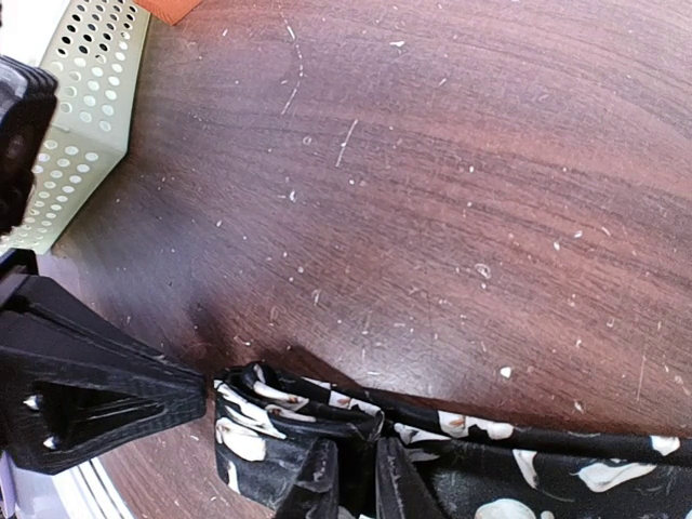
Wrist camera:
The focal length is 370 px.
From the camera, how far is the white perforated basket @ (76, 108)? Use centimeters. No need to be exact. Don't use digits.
Seventeen centimetres.
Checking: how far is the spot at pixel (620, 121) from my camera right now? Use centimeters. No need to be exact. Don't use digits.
Eight centimetres.
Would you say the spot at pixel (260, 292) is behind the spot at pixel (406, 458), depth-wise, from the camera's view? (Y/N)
Y.
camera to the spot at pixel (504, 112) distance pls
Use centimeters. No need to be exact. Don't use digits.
Ten centimetres.
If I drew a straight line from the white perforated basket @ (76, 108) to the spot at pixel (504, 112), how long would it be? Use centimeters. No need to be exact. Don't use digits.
Twenty-three centimetres.
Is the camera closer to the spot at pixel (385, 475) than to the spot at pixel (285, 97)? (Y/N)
Y.
